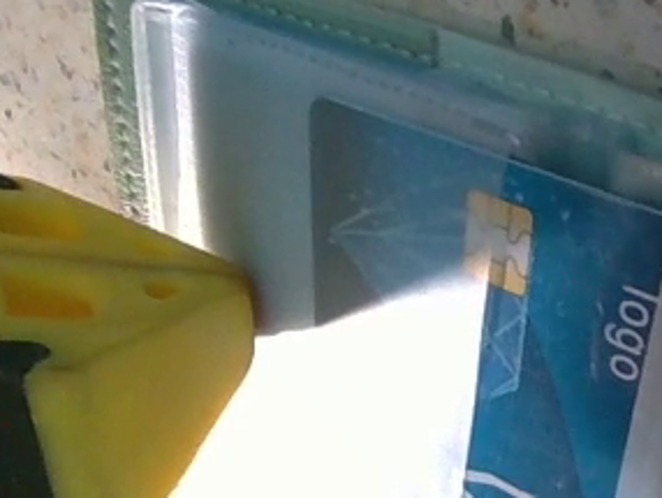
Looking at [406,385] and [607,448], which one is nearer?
[607,448]

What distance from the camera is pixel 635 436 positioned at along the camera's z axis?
0.315ft

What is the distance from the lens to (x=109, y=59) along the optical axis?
0.151 meters

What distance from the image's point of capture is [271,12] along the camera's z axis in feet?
0.396

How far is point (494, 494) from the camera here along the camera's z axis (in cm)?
11.5

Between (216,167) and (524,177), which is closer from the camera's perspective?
(524,177)

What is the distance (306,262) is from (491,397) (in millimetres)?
32

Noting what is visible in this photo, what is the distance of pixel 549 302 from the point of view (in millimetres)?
98

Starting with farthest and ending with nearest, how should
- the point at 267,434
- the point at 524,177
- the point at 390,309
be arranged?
1. the point at 267,434
2. the point at 390,309
3. the point at 524,177

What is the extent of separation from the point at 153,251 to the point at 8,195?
0.069 ft

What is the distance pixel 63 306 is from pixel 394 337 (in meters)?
0.041

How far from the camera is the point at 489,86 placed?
9.8 centimetres

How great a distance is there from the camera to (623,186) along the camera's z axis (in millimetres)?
88

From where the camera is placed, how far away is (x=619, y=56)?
8.9 cm

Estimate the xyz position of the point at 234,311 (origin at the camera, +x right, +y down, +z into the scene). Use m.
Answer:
(-0.013, 0.008, 0.128)

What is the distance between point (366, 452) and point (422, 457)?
0.012 metres

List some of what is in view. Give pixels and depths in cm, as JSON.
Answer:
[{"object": "blue credit card", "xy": [531, 438], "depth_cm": 10.7}]

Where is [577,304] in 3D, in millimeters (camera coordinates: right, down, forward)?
(26, 6, 95)
